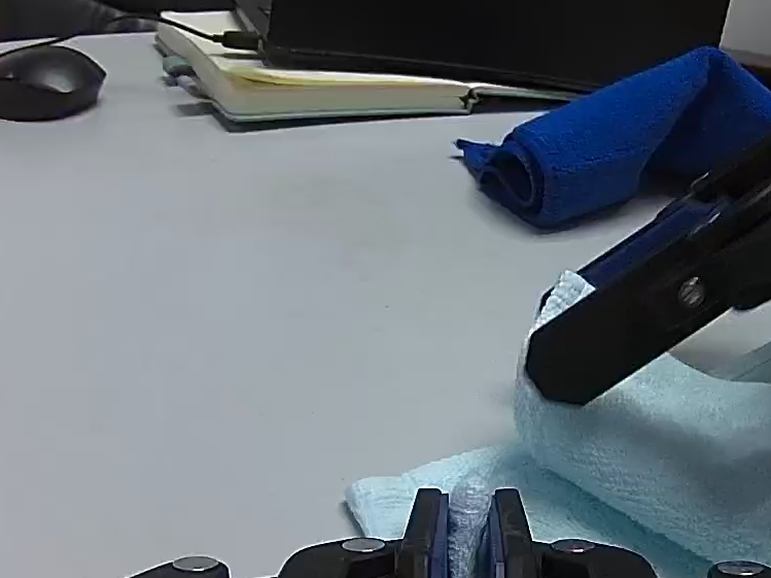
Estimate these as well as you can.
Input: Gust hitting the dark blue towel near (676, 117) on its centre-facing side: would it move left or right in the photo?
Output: right
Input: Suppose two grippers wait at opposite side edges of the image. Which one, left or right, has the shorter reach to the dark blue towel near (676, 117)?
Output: right
